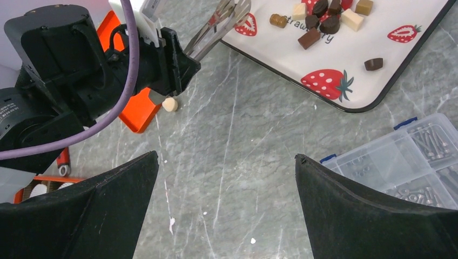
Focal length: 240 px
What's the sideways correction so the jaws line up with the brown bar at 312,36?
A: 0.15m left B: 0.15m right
B
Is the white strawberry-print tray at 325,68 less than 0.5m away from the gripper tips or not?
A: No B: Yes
B
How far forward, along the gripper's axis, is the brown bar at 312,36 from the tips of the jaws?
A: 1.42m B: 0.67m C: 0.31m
C
